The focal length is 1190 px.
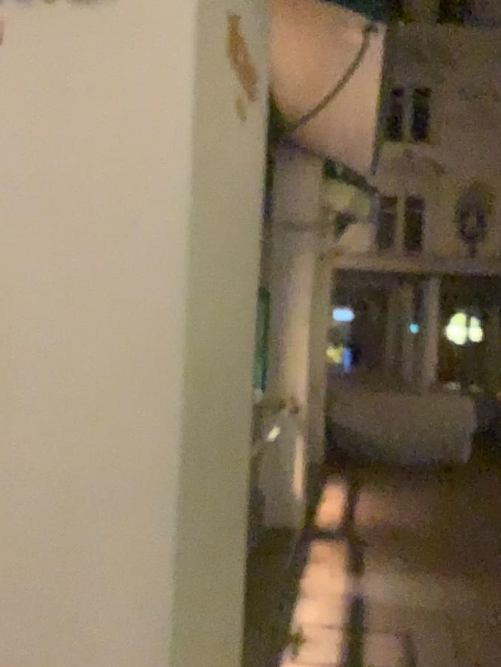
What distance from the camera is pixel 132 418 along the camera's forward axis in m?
2.40

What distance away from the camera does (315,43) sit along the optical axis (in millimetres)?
4232

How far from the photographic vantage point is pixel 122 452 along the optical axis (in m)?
2.40

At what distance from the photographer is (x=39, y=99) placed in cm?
240

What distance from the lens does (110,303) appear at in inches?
94.0

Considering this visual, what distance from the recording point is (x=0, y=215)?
2.42 meters

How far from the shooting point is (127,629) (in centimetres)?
241

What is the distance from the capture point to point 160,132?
236 centimetres
